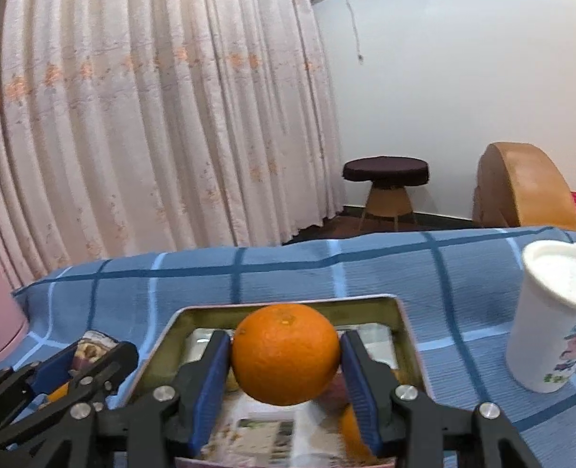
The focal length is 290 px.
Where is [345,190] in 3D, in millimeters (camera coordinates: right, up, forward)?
(513, 395, 2558)

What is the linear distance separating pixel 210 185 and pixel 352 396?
1.35m

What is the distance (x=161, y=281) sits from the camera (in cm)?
30.8

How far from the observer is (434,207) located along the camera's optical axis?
225.6 centimetres

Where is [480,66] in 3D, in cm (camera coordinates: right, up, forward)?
(142.7, 130.2, 155.6)

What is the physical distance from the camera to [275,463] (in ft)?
0.47

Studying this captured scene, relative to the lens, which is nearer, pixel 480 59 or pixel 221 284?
pixel 221 284

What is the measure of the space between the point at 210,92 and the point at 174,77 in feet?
0.70

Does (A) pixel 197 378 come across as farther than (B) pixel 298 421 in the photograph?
No

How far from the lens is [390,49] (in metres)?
1.87

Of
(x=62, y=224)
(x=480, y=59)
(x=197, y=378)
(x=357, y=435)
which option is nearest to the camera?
(x=197, y=378)

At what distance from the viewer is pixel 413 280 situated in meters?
0.26

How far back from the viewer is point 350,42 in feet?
6.54

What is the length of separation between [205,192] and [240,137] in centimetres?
41.4

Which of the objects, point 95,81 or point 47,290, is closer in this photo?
point 47,290

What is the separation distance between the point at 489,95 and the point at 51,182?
8.689 ft

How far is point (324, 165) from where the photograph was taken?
226.3cm

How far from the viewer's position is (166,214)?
126.2 cm

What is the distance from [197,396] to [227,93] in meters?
1.58

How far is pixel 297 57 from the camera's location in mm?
1854

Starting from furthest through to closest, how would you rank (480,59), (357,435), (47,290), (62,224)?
(480,59) → (62,224) → (47,290) → (357,435)

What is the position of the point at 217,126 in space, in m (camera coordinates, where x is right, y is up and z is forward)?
(-0.344, 0.542, 1.361)

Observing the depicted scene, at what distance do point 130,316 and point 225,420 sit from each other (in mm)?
187
